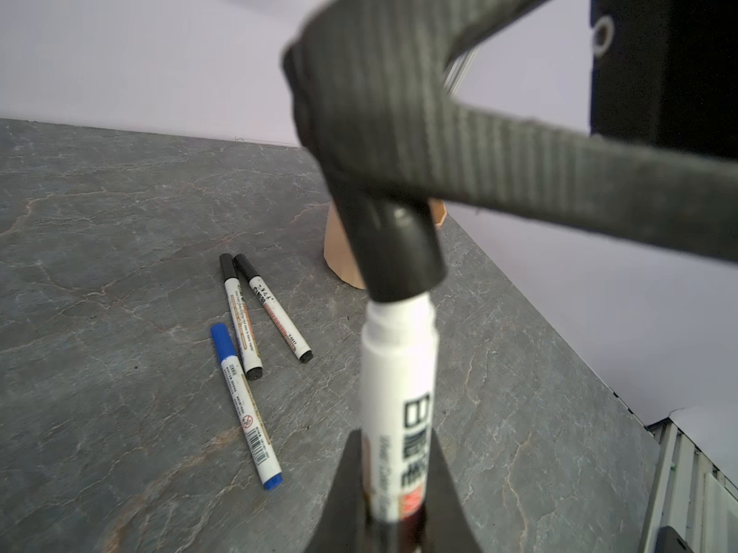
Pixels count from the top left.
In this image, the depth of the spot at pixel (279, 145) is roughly 56 cm.
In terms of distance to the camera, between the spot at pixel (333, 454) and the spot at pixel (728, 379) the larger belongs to the spot at pixel (728, 379).
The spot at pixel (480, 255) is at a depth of 60 cm.
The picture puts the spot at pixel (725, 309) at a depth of 43 cm.
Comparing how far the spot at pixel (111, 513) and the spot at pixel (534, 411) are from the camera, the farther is the spot at pixel (534, 411).
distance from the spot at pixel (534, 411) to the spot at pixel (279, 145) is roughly 56 cm
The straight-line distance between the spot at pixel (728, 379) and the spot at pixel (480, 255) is 41 cm.
